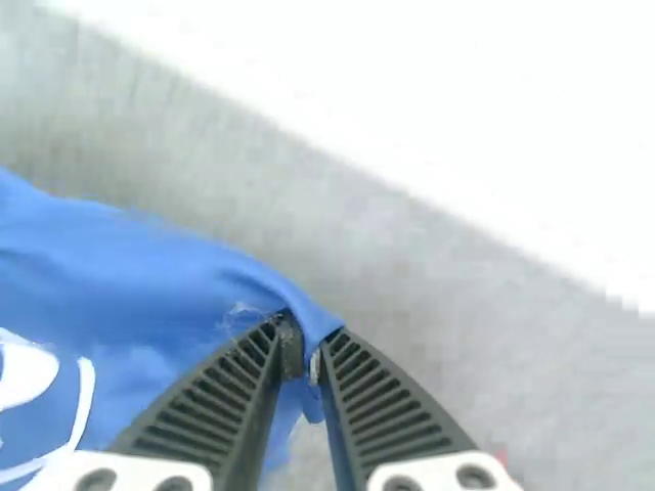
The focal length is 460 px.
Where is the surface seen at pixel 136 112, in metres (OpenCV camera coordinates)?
(-0.164, -0.110, 0.378)

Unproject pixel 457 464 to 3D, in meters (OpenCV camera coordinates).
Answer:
(0.019, 0.035, 0.074)

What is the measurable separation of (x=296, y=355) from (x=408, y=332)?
28.7 cm

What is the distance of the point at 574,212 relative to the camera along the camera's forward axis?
1.361 ft

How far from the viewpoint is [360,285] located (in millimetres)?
396

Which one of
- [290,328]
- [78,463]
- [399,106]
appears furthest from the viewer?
[399,106]

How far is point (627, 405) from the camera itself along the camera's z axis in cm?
45.9

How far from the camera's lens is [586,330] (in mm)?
475

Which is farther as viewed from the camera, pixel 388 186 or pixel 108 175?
pixel 388 186

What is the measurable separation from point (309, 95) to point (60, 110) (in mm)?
193

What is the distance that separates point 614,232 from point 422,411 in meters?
0.41

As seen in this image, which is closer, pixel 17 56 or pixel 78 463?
pixel 78 463

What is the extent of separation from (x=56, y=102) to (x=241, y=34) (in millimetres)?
151

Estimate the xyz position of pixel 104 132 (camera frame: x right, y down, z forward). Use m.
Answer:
(-0.182, -0.089, 0.362)

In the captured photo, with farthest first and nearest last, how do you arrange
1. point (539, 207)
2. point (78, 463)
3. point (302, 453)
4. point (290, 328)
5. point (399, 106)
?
point (539, 207)
point (399, 106)
point (302, 453)
point (290, 328)
point (78, 463)

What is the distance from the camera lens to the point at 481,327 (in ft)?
1.40

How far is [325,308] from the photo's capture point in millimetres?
377

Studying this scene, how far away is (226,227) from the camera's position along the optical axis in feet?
1.22

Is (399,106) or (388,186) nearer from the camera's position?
(399,106)

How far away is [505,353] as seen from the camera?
0.43 metres

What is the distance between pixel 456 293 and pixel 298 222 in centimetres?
16.3

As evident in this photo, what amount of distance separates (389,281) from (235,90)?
21.4cm

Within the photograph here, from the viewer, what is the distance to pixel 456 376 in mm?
398
